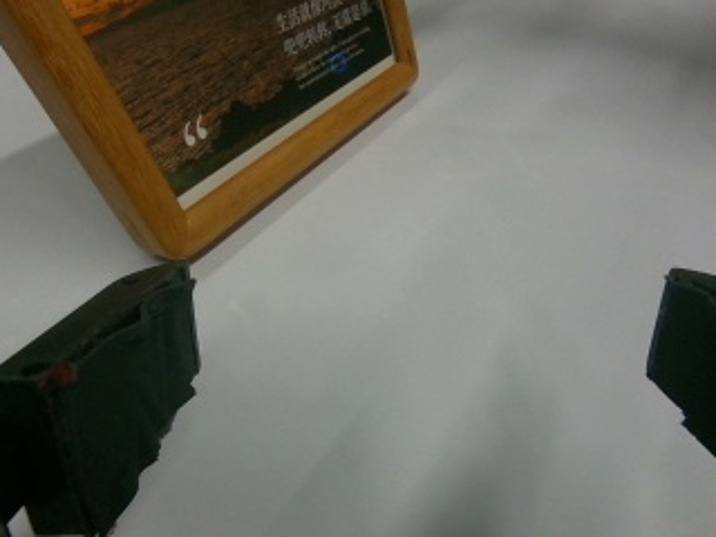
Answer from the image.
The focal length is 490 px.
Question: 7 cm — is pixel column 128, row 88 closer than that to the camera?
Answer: No

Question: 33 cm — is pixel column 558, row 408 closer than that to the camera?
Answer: Yes

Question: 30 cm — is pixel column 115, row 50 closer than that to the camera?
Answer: Yes

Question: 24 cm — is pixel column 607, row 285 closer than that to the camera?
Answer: Yes

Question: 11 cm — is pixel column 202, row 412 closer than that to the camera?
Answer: No

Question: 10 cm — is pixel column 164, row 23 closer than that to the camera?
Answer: No

